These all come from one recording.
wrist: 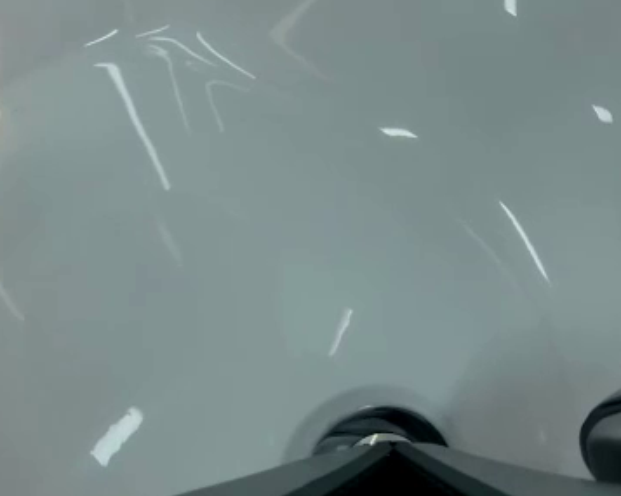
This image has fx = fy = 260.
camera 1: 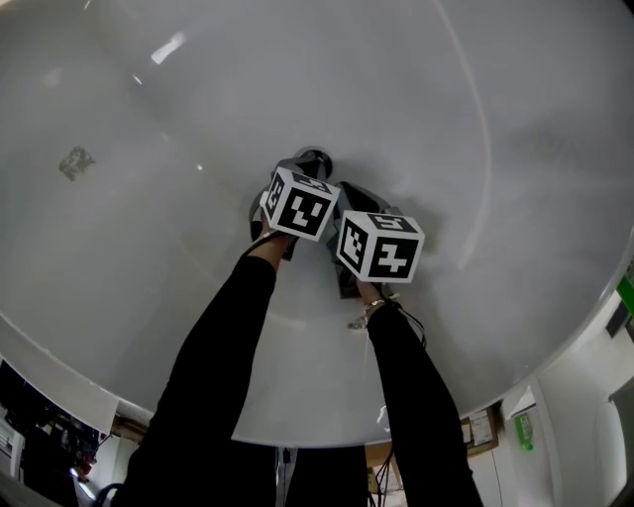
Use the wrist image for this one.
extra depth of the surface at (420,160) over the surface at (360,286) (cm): 2.7
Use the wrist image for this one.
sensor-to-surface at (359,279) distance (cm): 12.0
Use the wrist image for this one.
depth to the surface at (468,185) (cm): 13.4
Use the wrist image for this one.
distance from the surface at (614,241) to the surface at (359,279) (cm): 15.3
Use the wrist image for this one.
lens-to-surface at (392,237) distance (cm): 12.9
